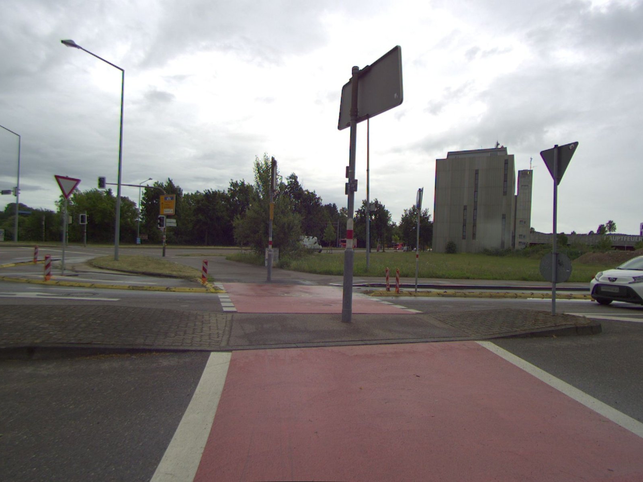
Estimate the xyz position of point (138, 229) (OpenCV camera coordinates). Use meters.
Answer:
(-32.17, -1.93, 67.92)

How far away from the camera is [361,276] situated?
16.0 metres

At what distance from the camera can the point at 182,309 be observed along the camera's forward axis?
6631 mm

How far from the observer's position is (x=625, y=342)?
20.6ft

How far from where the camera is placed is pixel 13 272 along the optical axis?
11947 millimetres

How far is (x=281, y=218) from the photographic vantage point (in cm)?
2215

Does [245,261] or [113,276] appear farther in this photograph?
[245,261]

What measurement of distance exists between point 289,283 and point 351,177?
6661 mm

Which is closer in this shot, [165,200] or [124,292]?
[124,292]

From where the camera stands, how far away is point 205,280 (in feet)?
39.0

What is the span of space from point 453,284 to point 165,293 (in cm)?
1115

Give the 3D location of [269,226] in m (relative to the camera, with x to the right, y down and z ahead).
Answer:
(-3.08, -0.84, 23.19)

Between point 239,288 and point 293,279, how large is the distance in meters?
4.03

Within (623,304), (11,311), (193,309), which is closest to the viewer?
(11,311)

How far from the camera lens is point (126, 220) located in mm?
64210

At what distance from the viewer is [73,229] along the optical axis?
186 ft

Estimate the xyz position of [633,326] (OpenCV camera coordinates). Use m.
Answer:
(5.82, 1.54, 7.68)

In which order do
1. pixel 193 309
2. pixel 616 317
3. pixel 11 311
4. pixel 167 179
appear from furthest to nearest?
pixel 167 179
pixel 616 317
pixel 193 309
pixel 11 311

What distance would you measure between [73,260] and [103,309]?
14.2 meters

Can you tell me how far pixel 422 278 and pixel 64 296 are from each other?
12.5 meters

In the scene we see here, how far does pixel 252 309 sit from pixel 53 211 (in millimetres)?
60231

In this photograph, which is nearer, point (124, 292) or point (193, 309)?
point (193, 309)

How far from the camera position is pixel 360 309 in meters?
7.78
